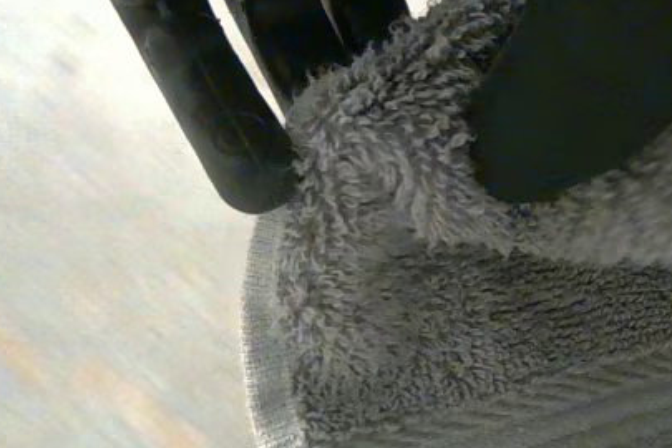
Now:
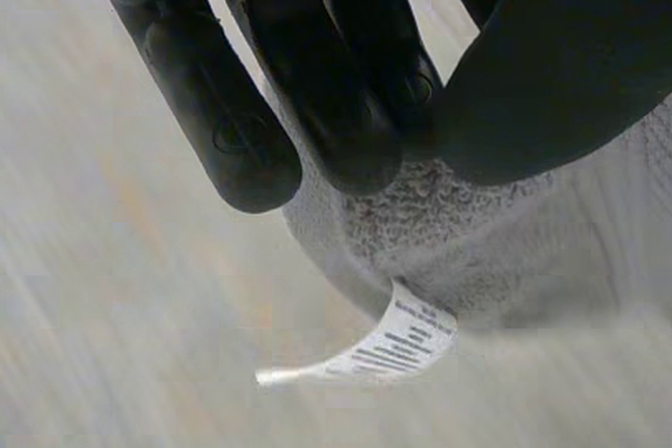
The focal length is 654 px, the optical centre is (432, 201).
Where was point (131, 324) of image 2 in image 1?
out of view
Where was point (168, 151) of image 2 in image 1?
[20, 249]
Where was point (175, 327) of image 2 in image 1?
out of view
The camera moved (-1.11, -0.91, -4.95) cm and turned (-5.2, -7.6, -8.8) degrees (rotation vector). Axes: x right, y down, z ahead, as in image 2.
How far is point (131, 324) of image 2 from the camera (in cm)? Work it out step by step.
Same point in image 1: out of view, so can't triangulate
Depth by eye ≈ 56.7 cm
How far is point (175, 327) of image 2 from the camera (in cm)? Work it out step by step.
Same point in image 1: out of view, so can't triangulate
Depth by eye ≈ 56.7 cm
